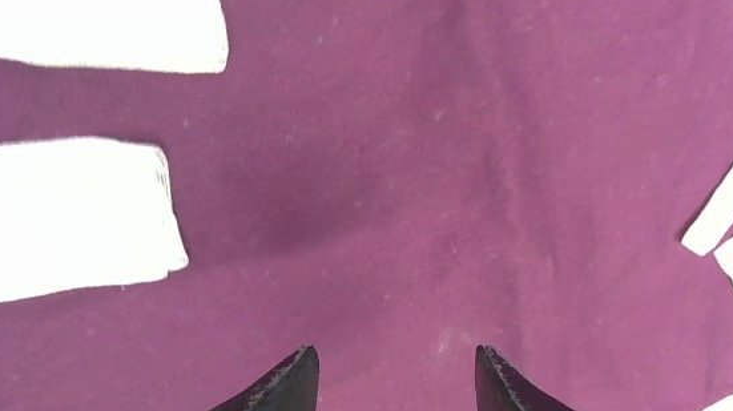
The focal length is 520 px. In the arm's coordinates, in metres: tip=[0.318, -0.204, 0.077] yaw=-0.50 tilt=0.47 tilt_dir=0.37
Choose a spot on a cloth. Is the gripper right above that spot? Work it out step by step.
Cloth: pixel (451, 149)
Spot straight below the gripper: (353, 261)
Error right in the image: about 0.038 m
Error up in the image: about 0.040 m
Image right, in the arm's axes = (cos(yaw), sin(yaw)) = (cos(-0.50), sin(-0.50)) = (0.878, -0.479)
Image up, in the arm's axes = (-sin(yaw), cos(yaw)) = (0.479, 0.878)
Move = error right * image right + error up * image up = 0.038 * (0.878, -0.479) + 0.040 * (0.479, 0.878) = (0.053, 0.017) m
Target = tip + move = (0.318, -0.204) + (0.053, 0.017) = (0.371, -0.187) m
Distance to move = sqrt(0.053^2 + 0.017^2) = 0.056 m
Lined up (within 0.02 m)? 0.056 >= 0.02, so no
